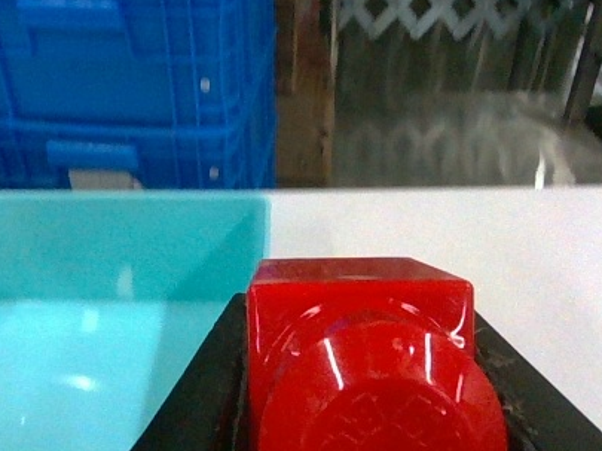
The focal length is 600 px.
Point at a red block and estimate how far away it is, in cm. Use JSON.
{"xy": [379, 433], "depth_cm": 6.4}
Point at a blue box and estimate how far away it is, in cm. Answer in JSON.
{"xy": [82, 51], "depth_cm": 61.1}
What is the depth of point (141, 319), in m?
0.458
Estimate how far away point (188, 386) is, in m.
0.075
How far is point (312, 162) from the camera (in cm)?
112.4
